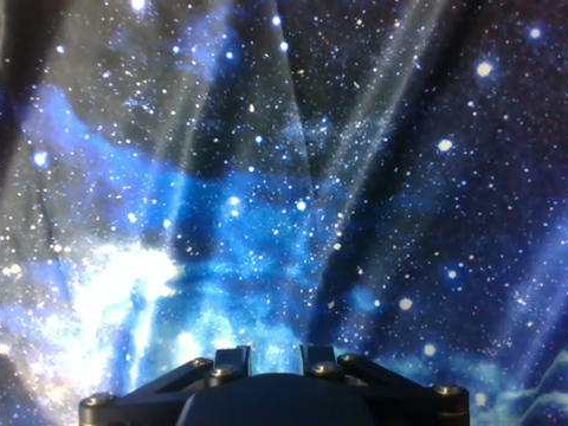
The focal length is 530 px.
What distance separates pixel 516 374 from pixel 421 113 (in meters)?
0.194

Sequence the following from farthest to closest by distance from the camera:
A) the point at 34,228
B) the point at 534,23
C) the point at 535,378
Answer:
the point at 34,228 > the point at 535,378 > the point at 534,23

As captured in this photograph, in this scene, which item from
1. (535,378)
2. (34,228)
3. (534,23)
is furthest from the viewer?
(34,228)

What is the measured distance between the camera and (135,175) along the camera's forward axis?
1.291ft

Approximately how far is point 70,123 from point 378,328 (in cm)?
26.7

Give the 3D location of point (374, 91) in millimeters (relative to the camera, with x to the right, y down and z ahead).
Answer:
(60, -80, 367)

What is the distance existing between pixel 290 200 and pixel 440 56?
0.455 feet

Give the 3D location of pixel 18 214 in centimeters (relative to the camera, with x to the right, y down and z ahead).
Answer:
(-19.8, 0.2, 40.8)

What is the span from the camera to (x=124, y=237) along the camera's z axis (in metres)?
0.400

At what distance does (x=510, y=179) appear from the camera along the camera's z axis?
1.209ft

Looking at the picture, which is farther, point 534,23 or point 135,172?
point 135,172

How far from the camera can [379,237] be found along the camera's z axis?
0.382 m

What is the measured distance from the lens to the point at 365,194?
371 mm

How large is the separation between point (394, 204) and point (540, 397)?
0.553ft

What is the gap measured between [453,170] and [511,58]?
81 mm

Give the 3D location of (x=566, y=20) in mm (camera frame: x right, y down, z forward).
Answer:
(180, -123, 352)

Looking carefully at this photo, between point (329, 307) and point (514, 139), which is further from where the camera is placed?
point (329, 307)

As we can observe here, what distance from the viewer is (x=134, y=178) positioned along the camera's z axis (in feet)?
1.293

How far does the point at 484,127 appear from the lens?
365mm

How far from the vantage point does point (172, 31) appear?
0.377 m

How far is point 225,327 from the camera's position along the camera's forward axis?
405 mm

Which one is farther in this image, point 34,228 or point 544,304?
point 34,228

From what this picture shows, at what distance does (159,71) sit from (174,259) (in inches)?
5.29
